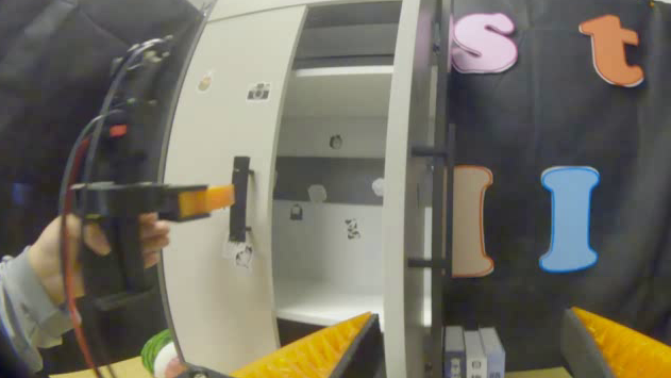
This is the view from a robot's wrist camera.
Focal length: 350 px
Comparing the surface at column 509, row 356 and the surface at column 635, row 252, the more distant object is the surface at column 509, row 356.
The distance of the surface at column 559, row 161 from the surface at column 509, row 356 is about 24.3 inches.
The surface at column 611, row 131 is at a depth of 24.6 inches.
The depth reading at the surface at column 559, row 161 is 26.8 inches.
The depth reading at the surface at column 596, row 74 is 25.4 inches.
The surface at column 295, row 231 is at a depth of 32.0 inches.
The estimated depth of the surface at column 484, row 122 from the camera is 29.9 inches.
